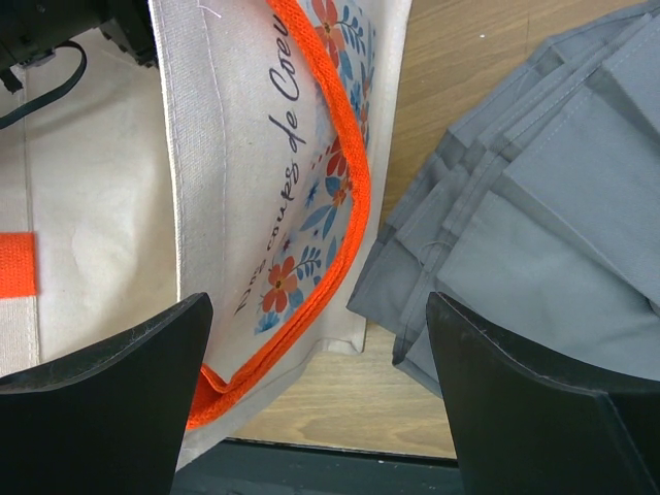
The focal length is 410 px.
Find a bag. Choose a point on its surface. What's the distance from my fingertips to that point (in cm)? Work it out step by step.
Where the fingertips would meet: at (316, 303), depth ≈ 14.9 cm
Bag: at (251, 208), depth ≈ 18.1 cm
Forward = object depth - fingertip depth = 18.1 - 14.9 = 3.2 cm
Right of the fingertips ≈ -3.0 cm
Down from the fingertips ≈ -3.8 cm
Distance = √(forward² + right² + down²) = √(3.2² + (-3.0)² + (-3.8)²) = 5.8 cm
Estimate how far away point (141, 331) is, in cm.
10.5
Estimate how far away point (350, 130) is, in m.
0.232
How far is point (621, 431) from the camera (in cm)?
5.2
